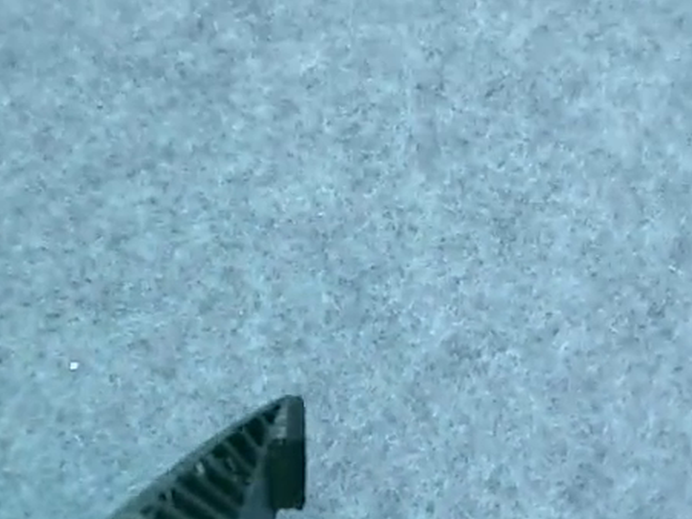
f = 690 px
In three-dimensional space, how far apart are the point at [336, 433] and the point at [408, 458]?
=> 19 mm
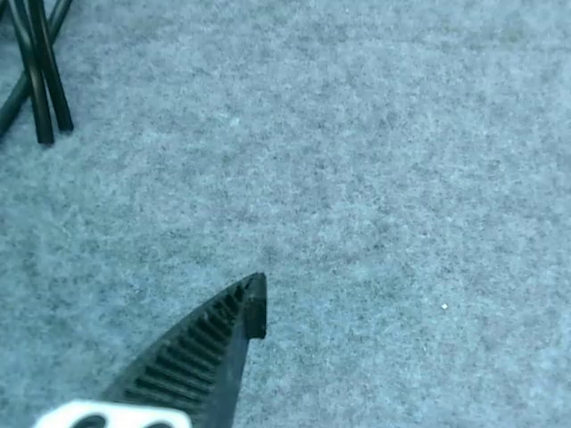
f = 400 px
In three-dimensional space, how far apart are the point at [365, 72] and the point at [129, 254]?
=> 121 mm
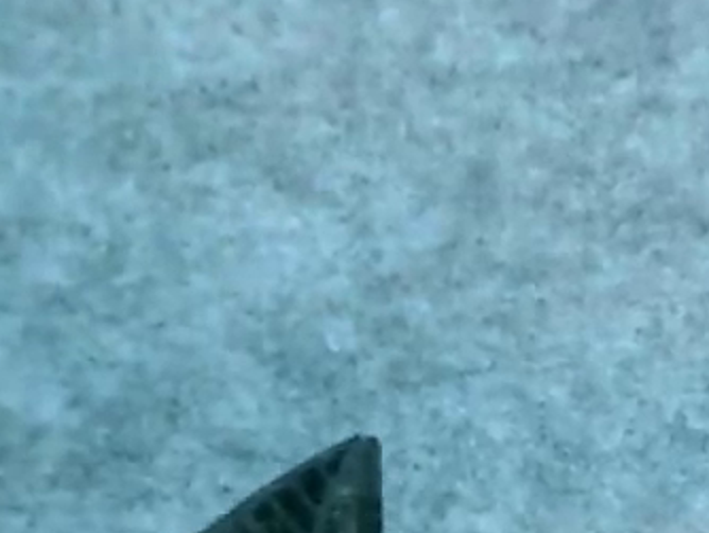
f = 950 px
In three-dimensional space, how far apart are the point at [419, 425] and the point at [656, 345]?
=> 33 mm
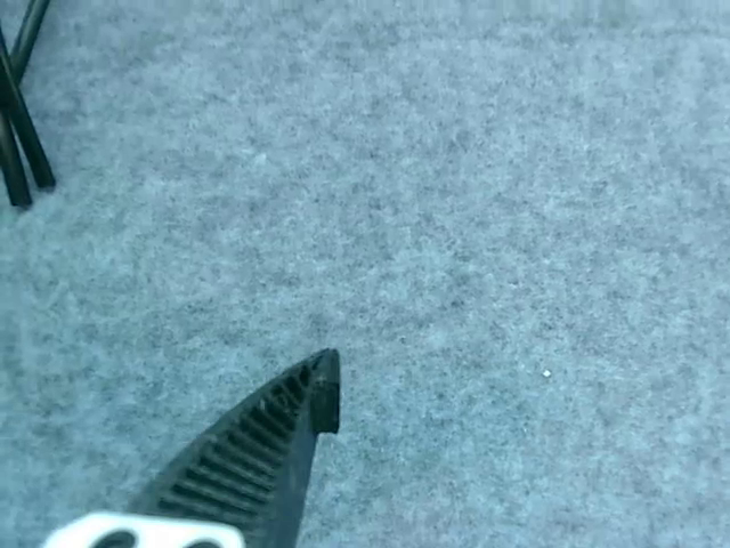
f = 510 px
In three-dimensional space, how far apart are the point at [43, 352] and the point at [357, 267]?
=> 89 mm
